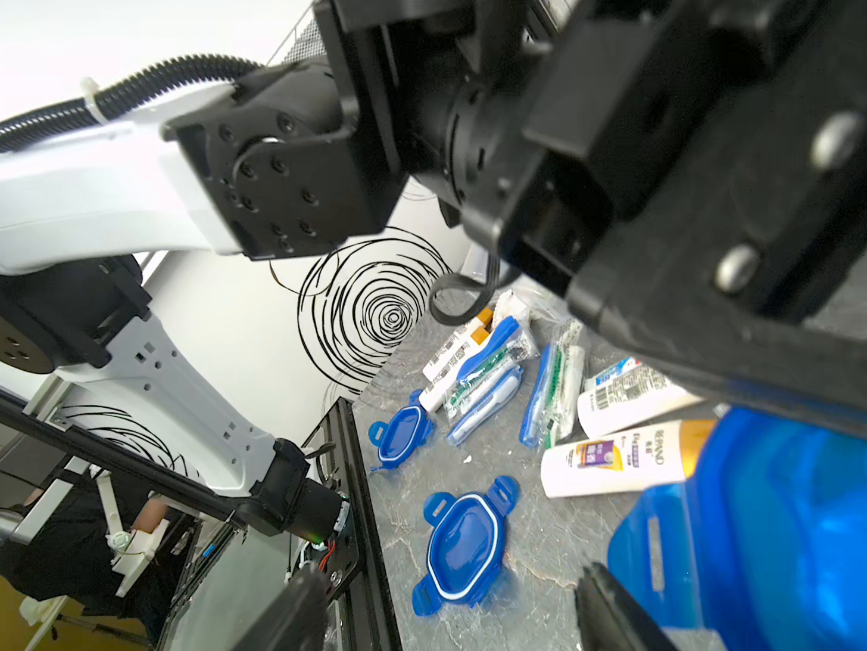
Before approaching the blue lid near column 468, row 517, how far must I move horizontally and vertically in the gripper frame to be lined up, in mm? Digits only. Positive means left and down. [-14, 197]
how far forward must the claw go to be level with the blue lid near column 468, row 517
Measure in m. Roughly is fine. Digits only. 0.20
